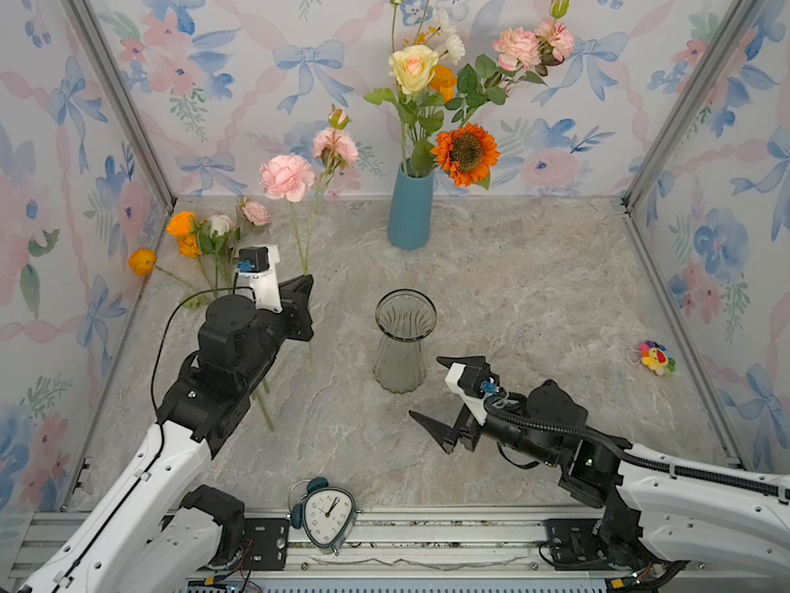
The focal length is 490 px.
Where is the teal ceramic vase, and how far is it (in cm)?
(410, 210), 109.0 cm
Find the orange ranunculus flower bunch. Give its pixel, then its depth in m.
(181, 226), 1.116 m
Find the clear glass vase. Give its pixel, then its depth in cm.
(400, 355), 90.9 cm
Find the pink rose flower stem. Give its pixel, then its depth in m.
(263, 217), 1.147 m
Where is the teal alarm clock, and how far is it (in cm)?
(326, 513), 75.2 cm
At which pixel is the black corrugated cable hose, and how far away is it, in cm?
(605, 439), 52.0 cm
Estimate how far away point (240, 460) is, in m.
0.840
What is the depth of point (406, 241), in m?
1.154
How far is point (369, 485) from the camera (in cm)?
81.6
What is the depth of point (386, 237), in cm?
115.5
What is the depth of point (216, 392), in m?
0.563
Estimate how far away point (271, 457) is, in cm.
84.6
